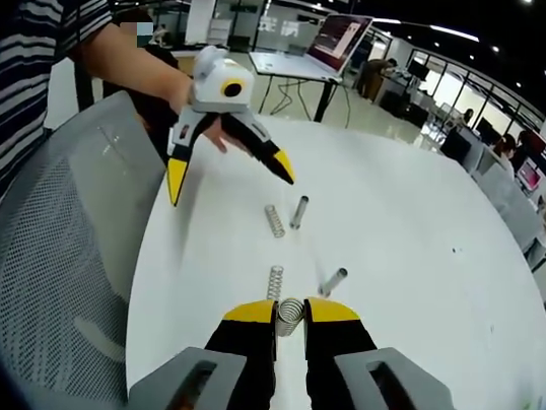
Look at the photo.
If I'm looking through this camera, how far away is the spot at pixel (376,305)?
It's about 24.6 centimetres away.
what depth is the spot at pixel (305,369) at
It's roughly 17.9 centimetres from the lens.
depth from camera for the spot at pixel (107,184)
I'd say 23.9 centimetres.
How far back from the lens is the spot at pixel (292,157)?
46.1 centimetres from the camera.
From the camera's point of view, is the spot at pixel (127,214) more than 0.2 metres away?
Yes
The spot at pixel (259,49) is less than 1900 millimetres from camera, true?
No
